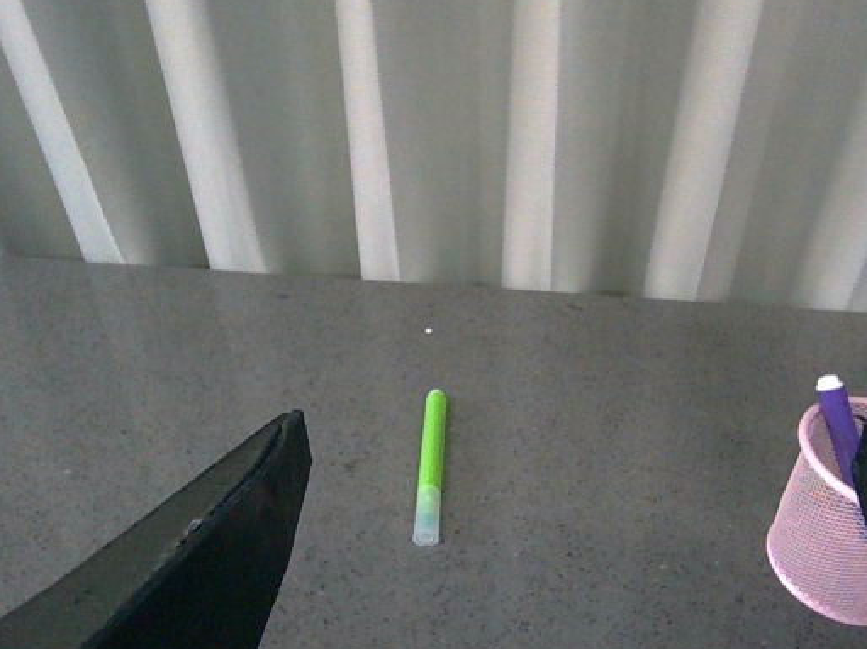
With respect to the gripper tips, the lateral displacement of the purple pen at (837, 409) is 17.1 cm right.
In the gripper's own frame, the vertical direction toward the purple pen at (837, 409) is down.
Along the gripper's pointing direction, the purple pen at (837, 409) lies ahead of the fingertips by 21.5 cm.
